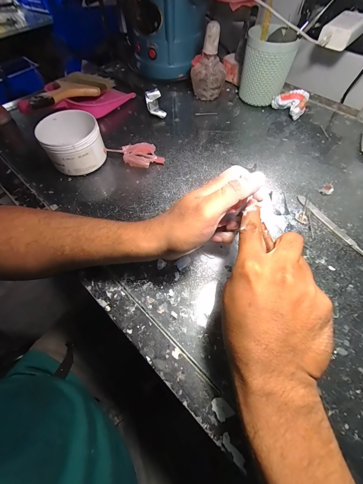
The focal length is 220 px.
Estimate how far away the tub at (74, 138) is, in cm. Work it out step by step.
Edges: (36, 138), (102, 139)
Actual span: about 11.2 cm
Apparent span = sqrt((102 - 36)^2 + (139 - 138)^2) = 66 px
Depth = focal length * actual span / apparent span = 220 * 11.2 / 66 = 37.3 cm
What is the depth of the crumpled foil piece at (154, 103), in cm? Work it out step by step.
Edges: (153, 89), (162, 119)
Actual span: about 6.6 cm
Apparent span = sqrt((162 - 153)^2 + (119 - 89)^2) = 31 px
Depth = focal length * actual span / apparent span = 220 * 6.6 / 31 = 46.8 cm
